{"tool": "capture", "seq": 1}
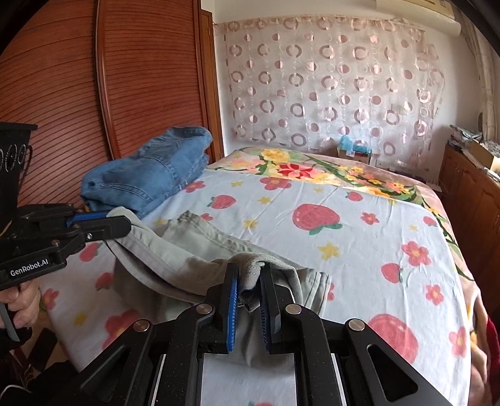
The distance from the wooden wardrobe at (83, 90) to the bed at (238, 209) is 33.2 in.
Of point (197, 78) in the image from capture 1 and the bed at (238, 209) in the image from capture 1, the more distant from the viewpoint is point (197, 78) in the image from capture 1.
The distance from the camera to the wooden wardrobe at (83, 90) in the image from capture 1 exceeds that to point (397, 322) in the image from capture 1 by 17.6 in.
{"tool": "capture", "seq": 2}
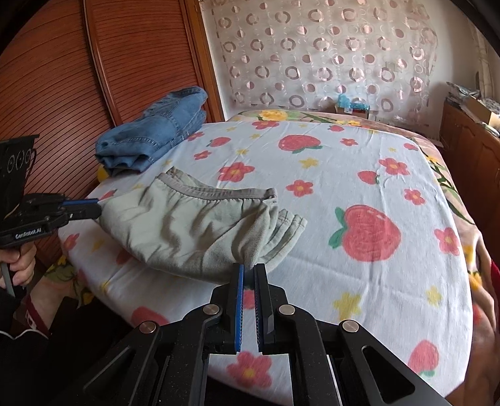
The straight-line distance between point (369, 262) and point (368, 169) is 6.3 in.
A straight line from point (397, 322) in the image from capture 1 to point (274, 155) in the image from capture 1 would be 43.2 in long.
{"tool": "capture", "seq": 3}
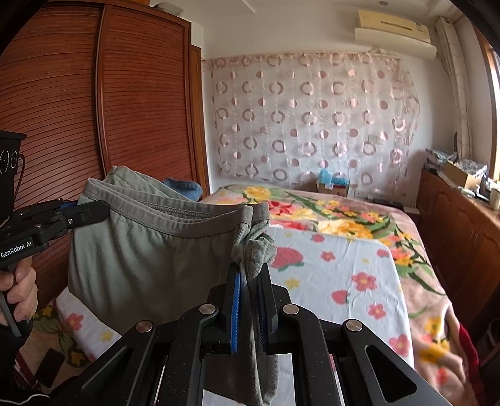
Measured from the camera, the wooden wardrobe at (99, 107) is 29.9 in away.
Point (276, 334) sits 2.8 in from the camera.
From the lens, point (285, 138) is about 72.1 in away.
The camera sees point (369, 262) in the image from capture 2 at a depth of 6.7 in.
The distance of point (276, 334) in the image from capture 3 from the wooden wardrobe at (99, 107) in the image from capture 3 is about 43.7 in.
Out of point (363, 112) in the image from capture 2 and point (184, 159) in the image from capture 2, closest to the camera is point (184, 159) in the image from capture 2.
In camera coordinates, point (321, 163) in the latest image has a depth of 70.7 in.
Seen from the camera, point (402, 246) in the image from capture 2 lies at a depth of 6.9 in.
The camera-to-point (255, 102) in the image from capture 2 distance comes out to 73.3 in.
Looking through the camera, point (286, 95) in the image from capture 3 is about 66.4 in away.
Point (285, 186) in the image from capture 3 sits 78.0 in from the camera.
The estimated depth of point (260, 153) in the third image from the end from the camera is 46.6 in.
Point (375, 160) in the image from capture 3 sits 63.4 in from the camera.
